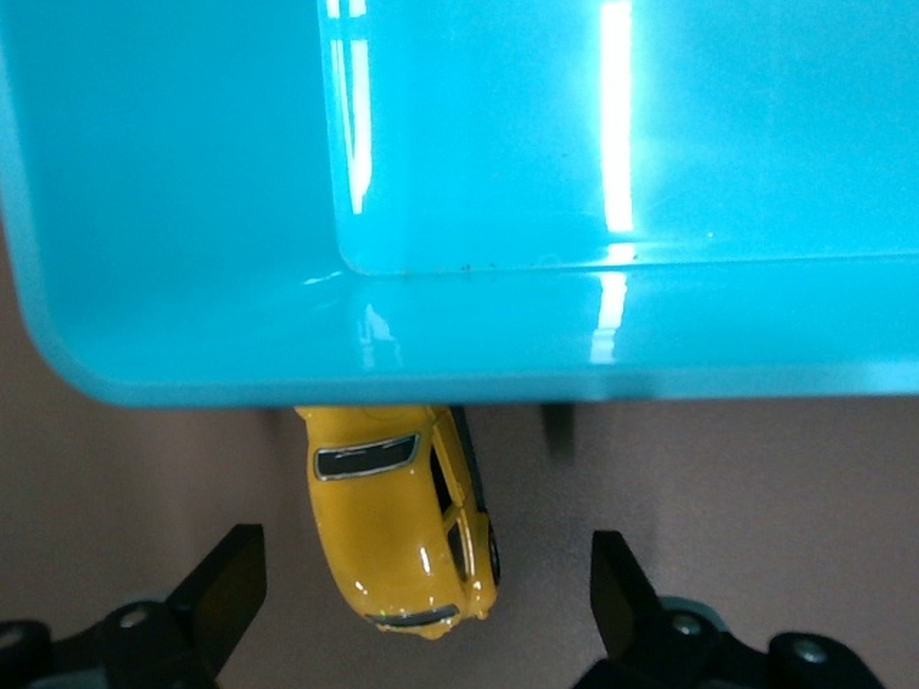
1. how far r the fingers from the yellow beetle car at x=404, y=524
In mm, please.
14 millimetres
